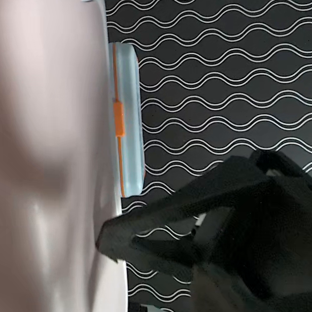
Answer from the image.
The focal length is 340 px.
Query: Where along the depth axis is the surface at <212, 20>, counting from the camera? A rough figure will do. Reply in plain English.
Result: The depth is 734 millimetres.
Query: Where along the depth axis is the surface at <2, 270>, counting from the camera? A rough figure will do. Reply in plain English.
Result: The depth is 88 millimetres.
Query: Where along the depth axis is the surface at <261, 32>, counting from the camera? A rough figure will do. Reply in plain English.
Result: The depth is 738 millimetres.
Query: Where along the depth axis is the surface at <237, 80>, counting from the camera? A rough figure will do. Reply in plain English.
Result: The depth is 749 millimetres.
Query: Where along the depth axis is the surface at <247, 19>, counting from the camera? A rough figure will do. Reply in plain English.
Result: The depth is 734 millimetres.
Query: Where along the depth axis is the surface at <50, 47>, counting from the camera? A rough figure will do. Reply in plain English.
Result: The depth is 92 millimetres.
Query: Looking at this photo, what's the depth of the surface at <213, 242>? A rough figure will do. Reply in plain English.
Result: I'd estimate 195 millimetres.
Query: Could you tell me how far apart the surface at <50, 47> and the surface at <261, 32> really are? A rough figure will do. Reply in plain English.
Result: It's about 711 millimetres.
